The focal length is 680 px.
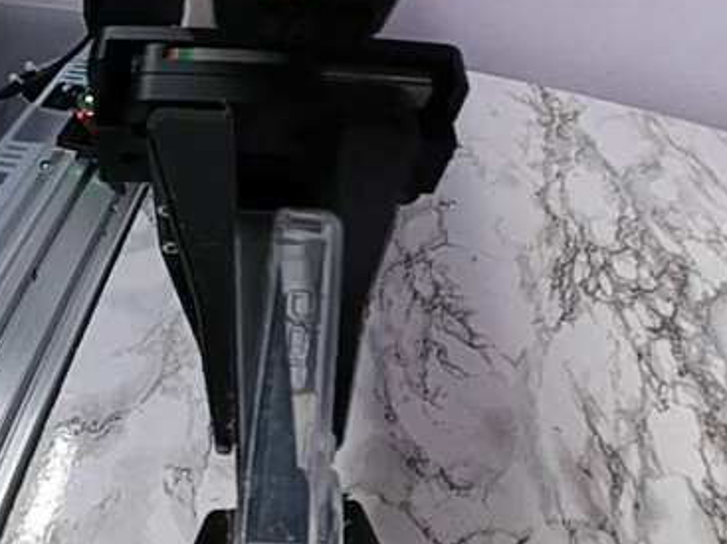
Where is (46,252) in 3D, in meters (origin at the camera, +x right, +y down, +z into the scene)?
(-0.200, -0.010, 0.401)

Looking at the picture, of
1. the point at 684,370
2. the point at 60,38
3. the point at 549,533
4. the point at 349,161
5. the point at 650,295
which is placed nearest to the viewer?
the point at 349,161

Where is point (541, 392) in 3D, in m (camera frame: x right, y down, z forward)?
(0.109, 0.074, 0.404)

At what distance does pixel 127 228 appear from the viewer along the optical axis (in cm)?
43.2

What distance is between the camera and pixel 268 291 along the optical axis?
3.85 inches

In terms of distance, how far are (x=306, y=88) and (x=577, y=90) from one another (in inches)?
27.24

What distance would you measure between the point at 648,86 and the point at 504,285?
1.511 feet

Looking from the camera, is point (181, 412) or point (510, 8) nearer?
point (181, 412)

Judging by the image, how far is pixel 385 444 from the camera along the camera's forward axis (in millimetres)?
356

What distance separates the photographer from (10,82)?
517 mm

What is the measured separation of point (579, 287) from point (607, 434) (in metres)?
0.126

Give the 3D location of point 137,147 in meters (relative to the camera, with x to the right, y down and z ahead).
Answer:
(-0.065, -0.036, 0.188)

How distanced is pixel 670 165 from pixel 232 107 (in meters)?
0.609

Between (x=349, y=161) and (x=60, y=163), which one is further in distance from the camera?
(x=60, y=163)

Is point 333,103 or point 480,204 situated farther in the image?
point 480,204

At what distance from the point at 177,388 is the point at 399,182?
23.1cm

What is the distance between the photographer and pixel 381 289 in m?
0.441

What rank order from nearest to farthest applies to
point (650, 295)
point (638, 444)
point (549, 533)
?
point (549, 533)
point (638, 444)
point (650, 295)

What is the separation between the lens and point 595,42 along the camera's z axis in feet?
2.413

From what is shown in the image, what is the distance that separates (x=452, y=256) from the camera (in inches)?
18.84

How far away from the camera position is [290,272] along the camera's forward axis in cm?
10.0

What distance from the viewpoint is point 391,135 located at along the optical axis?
0.168 m
